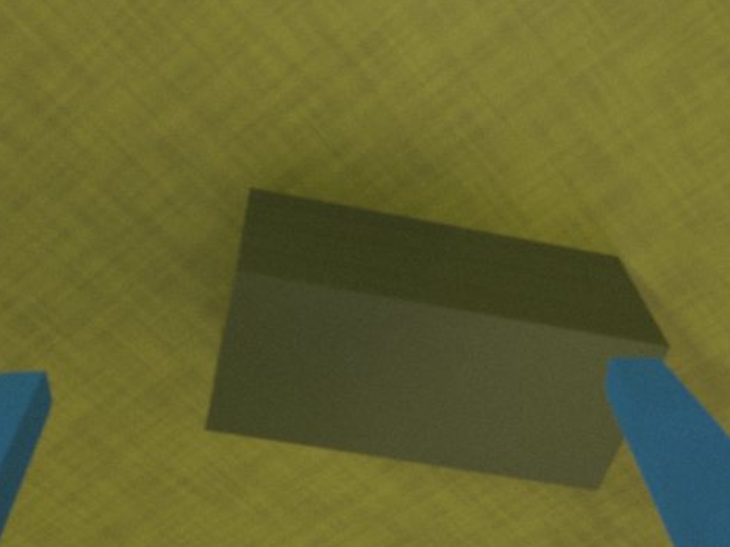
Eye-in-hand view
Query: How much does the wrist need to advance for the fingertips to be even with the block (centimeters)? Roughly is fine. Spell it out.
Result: six centimetres
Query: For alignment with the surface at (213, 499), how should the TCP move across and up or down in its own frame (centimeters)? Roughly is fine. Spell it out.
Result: left: three centimetres, then down: thirteen centimetres
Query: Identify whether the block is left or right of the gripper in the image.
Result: right
